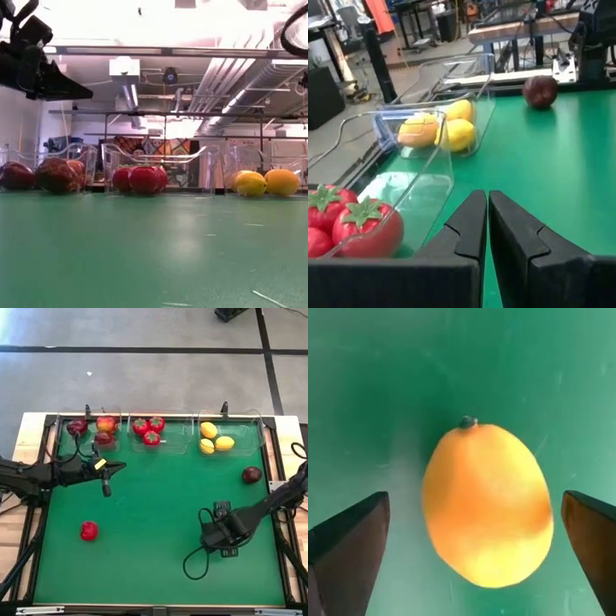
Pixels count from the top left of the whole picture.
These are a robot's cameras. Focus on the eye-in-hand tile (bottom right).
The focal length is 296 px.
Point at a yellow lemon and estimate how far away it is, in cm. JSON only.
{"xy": [487, 506], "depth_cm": 10.5}
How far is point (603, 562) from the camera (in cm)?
8.2
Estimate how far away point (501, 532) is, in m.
0.10
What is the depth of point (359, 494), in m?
0.14
